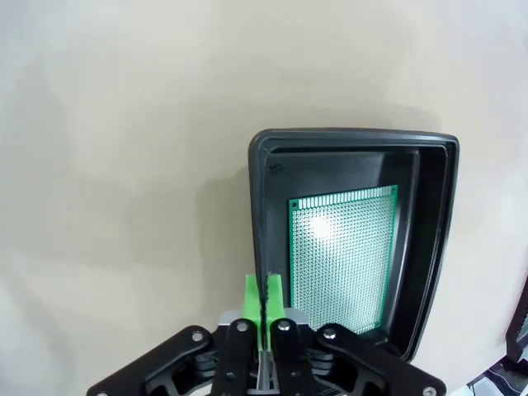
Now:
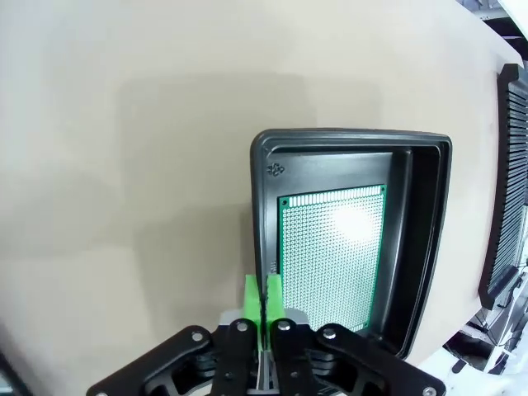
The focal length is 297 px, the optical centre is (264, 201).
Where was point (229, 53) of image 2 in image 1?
[26, 63]
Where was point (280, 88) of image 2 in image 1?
[80, 88]
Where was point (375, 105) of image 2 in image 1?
[262, 80]
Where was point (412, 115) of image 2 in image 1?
[358, 92]
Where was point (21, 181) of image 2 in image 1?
out of view
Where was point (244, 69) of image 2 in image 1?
[40, 77]
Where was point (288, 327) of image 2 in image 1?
on the gripper
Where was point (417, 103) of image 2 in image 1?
[372, 71]
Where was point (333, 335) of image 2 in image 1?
on the gripper
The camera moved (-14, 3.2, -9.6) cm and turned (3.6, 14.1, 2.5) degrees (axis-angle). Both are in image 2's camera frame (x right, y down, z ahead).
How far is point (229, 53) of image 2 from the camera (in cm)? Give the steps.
Same point in image 1: (26, 63)
Lens distortion: too large to triangulate
Depth ≈ 17.9 cm
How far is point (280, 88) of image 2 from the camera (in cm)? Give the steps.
Same point in image 1: (80, 88)
Lens distortion: too large to triangulate
Depth ≈ 20.0 cm
